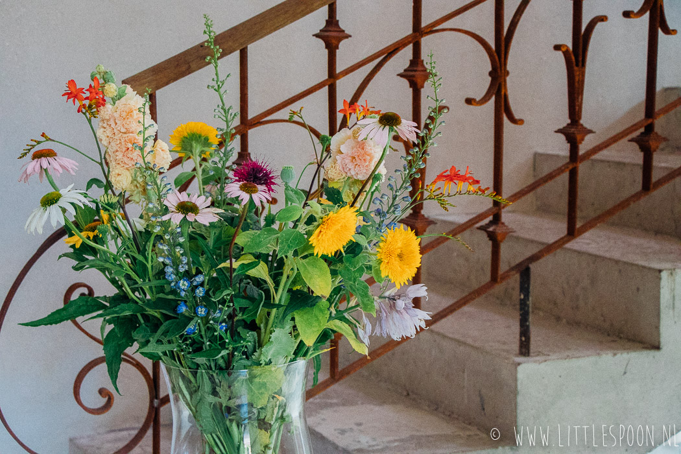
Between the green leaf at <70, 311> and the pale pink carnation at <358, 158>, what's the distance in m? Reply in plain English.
Just about 0.46 m.
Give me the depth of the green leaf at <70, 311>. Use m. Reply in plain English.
The camera is 1.51 m from the green leaf at <70, 311>.
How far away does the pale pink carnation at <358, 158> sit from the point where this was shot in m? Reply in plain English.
Looks like 1.43 m.
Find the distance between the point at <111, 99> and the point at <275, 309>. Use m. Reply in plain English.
Looks like 0.36 m.
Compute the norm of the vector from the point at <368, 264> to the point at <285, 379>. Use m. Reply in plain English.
Roughly 0.19 m in a straight line.
